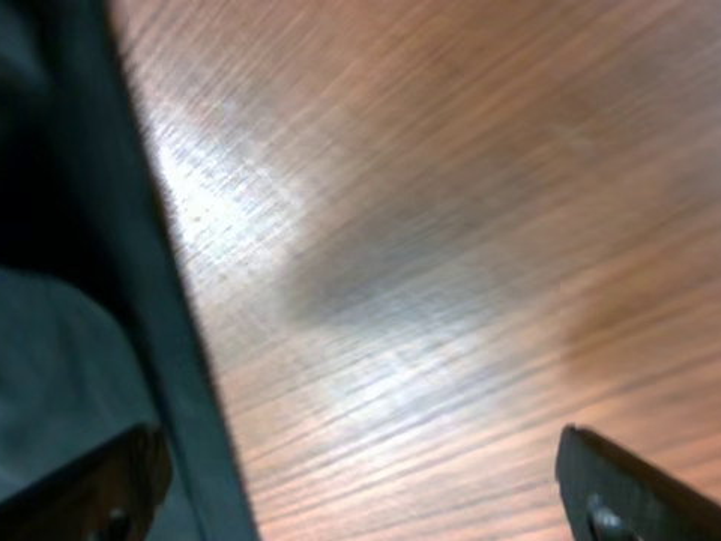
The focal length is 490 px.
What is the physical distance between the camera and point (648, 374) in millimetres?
96

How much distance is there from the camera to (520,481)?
4.72 inches

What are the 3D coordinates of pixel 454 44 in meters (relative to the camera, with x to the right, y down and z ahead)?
(0.015, -0.035, 0.075)

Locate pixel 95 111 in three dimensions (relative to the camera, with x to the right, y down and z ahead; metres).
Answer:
(-0.052, -0.031, 0.095)

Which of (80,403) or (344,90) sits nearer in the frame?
(344,90)

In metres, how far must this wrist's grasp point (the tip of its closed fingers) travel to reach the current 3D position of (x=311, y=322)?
0.030

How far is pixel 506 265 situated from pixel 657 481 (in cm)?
4.1

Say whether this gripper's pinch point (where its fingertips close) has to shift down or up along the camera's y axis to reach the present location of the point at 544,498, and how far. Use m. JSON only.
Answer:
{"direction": "down", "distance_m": 0.022}

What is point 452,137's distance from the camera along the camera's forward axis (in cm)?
8.2

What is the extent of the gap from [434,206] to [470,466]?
0.070 m

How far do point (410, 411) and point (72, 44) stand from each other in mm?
103

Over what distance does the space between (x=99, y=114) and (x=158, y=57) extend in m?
0.019

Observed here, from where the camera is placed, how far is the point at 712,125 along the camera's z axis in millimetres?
72

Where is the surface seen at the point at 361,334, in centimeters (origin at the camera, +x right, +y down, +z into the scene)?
(0.0, 1.4, 10.9)

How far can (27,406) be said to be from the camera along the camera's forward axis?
155 mm

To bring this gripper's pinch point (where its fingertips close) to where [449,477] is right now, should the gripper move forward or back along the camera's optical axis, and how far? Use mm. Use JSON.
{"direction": "forward", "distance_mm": 30}

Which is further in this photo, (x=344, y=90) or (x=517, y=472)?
(x=517, y=472)

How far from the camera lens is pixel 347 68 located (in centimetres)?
8.1

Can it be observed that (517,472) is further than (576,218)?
Yes

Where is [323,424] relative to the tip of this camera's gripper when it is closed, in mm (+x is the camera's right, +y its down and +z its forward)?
(-10, 6, 32)

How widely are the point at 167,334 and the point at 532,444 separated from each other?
92 mm

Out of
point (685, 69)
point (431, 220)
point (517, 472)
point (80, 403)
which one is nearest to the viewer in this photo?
point (685, 69)

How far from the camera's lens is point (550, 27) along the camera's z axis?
7.1 centimetres

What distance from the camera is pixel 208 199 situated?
101mm

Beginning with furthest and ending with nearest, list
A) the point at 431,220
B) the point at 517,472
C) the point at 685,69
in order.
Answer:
the point at 517,472 > the point at 431,220 > the point at 685,69

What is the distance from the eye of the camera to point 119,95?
9.2 centimetres

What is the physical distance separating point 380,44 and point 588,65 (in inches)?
1.25
